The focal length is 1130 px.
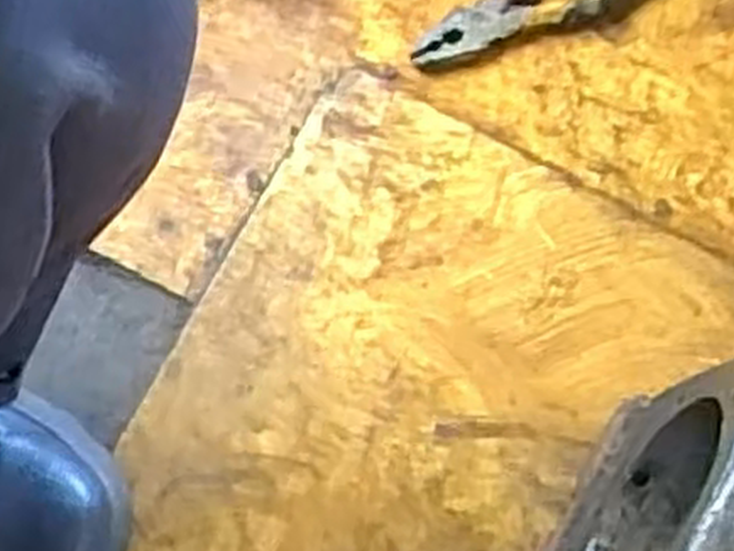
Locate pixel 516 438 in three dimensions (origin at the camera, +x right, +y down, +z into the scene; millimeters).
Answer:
(82, 89, 621)

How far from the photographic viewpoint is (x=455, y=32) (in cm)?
68.8

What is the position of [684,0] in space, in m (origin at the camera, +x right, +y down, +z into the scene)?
(0.194, -0.168, 0.697)

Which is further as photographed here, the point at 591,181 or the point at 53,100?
the point at 591,181

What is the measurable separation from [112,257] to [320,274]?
119mm

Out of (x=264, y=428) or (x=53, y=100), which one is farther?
(x=264, y=428)

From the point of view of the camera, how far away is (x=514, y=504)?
2.009 ft

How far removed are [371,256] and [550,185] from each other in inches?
4.53

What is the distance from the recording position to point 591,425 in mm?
627

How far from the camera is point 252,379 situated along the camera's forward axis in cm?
62.7

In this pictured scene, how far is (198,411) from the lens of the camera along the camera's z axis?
0.620 metres

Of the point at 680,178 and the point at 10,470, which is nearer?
the point at 10,470

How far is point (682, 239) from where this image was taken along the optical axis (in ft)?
2.201

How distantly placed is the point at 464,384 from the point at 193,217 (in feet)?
0.595

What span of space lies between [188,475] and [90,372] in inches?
3.19

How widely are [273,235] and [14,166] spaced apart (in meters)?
0.439

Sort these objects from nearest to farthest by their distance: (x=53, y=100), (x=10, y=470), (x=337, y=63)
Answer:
(x=53, y=100), (x=10, y=470), (x=337, y=63)

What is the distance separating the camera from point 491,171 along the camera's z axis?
2.196 feet

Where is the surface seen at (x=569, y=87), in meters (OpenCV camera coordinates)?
(0.122, -0.114, 0.686)

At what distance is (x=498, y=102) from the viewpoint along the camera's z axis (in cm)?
68.5

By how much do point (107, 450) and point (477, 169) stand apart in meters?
0.267

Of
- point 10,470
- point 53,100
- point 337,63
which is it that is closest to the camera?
point 53,100

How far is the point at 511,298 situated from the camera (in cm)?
64.6
